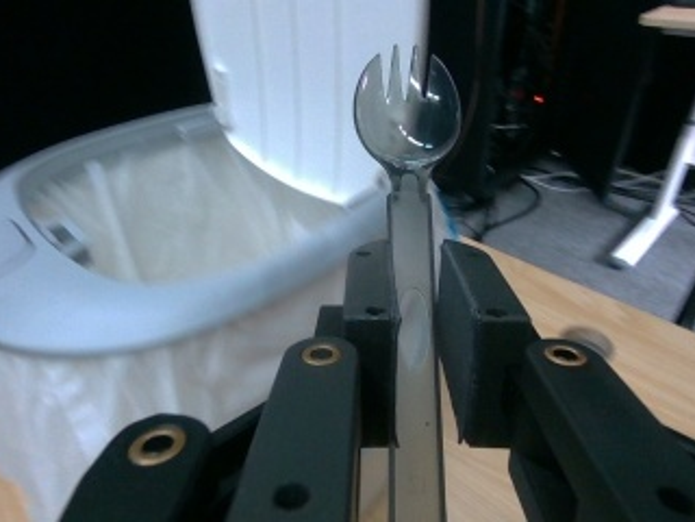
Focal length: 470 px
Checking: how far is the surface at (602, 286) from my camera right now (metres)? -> About 1.489 m.
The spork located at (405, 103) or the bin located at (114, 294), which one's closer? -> The spork.
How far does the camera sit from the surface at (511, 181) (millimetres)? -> About 2060 mm.
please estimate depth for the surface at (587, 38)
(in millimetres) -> About 1739 mm.
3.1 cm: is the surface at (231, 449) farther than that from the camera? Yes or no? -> Yes.
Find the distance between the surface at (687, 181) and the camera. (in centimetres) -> About 184.2 cm.
